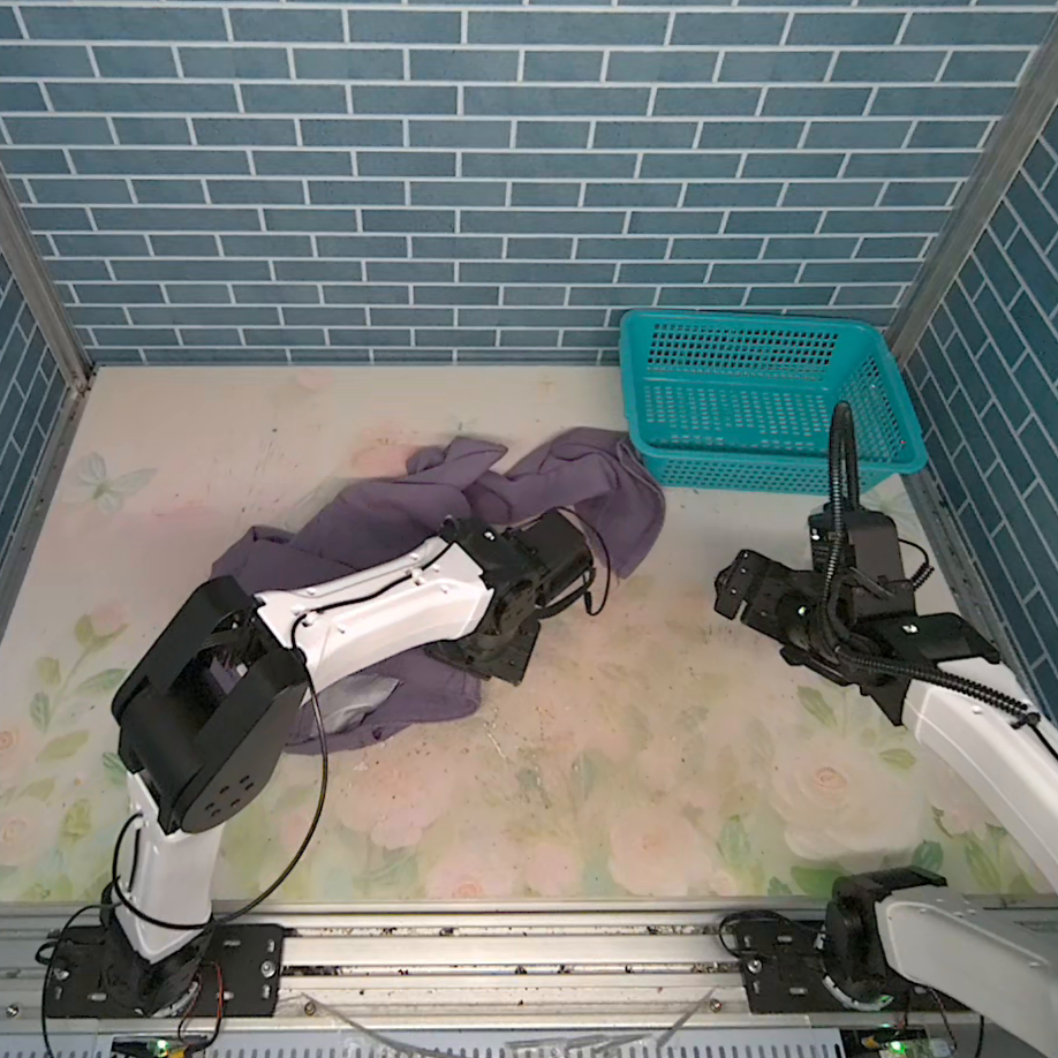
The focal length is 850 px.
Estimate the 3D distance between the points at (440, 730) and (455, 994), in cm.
23.5
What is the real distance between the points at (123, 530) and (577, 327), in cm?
67.2
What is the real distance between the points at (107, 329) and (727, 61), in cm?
88.2
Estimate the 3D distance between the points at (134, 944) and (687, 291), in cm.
97.1
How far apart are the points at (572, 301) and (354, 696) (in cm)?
61.1
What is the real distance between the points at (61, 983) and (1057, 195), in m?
1.27
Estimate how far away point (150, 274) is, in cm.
114.1
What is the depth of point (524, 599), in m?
0.66
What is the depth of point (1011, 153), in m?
0.99
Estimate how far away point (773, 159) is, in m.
1.02
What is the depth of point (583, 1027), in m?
0.72
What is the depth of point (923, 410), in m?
1.19
